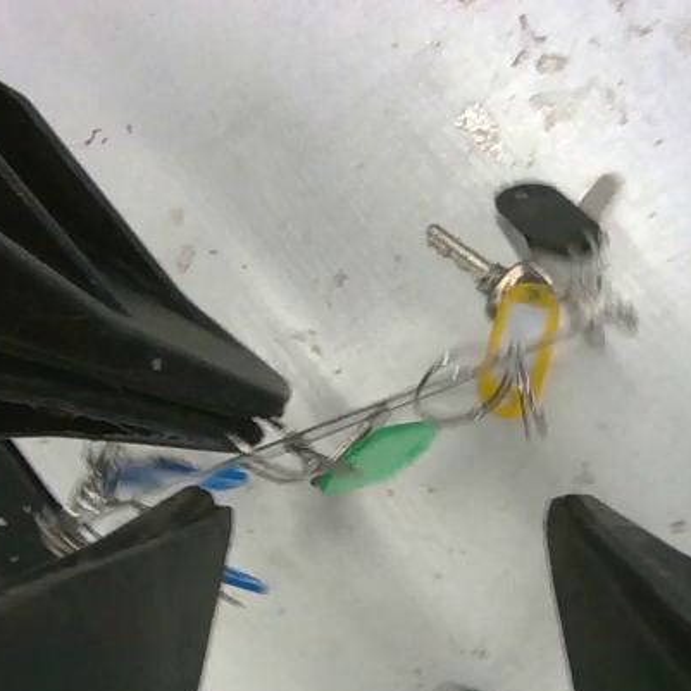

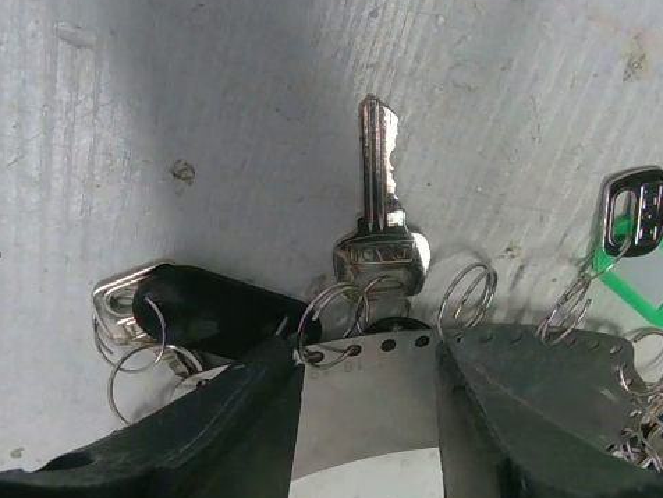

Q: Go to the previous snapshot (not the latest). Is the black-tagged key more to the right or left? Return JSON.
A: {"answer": "right"}
